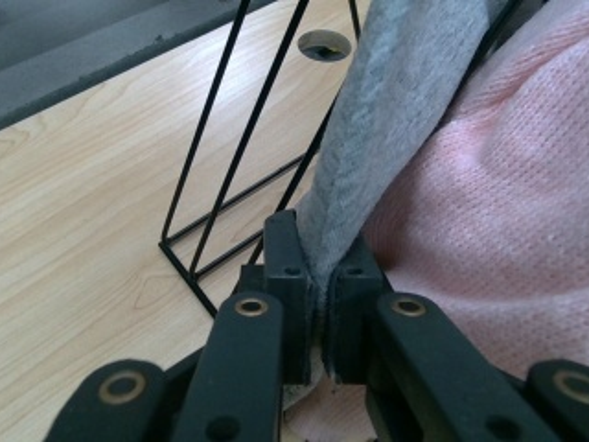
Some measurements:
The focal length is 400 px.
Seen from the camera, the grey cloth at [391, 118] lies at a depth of 8.4 cm.
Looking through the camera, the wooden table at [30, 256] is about 23.0 cm away.
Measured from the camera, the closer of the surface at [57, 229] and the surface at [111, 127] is the surface at [57, 229].
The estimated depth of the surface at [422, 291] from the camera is 10.6 cm.
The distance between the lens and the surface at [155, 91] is 32.0 cm.
